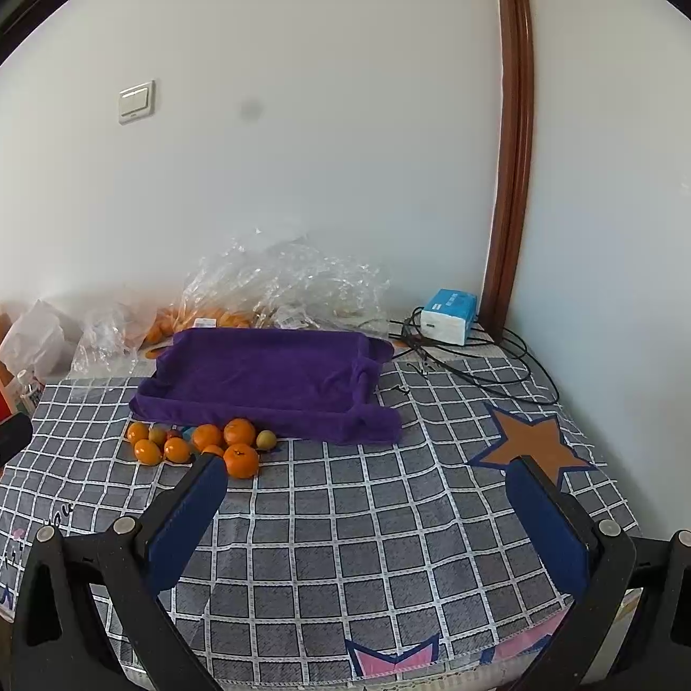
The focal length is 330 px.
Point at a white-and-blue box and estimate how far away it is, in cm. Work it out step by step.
Position in the image: (447, 318)
Edge pixels: (423, 309), (472, 321)
Size in pixels = √((472 − 423)² + (321 − 309)²) = 50 px
Real size ≈ 9.5 cm
Distance = focal length × real size / size in pixels = 330 × 9.5 / 50 = 62.7 cm
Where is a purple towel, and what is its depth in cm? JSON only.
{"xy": [308, 385], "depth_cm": 48.1}
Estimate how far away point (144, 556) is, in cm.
5.3
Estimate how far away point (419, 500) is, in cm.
32.7
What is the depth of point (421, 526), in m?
0.297
